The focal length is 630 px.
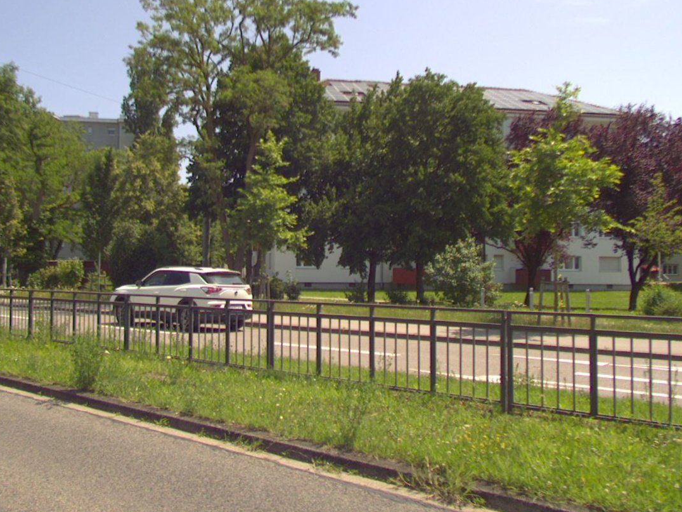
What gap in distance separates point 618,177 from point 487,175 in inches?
373

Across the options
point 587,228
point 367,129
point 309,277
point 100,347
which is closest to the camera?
point 100,347

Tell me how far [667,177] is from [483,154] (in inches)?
410

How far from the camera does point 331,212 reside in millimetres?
28083

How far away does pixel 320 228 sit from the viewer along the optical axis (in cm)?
2828

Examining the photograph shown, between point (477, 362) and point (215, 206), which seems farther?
point (215, 206)

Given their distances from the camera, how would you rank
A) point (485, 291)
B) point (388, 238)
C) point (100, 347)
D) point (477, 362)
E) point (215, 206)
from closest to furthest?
point (100, 347) < point (477, 362) < point (485, 291) < point (388, 238) < point (215, 206)

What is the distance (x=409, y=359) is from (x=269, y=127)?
60.7 feet

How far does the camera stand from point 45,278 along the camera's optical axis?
37.6 m

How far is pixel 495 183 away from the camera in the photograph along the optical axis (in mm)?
27396

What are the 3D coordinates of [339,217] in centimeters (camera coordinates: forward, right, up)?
(2799, -13, 162)

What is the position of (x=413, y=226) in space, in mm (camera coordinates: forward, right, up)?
(26908, 2927, 1183)

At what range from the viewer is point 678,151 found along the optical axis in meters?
32.3

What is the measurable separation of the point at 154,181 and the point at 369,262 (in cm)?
2210

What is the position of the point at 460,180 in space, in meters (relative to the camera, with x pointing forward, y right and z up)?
(25.66, 4.60, 2.88)

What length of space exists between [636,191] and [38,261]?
118 ft

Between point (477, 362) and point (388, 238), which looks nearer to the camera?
point (477, 362)

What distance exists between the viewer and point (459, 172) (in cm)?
2753

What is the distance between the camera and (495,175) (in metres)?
28.1

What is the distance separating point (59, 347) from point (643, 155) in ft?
93.3

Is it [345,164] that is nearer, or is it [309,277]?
[345,164]

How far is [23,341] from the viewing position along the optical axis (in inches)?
407

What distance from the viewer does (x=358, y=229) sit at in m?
27.5
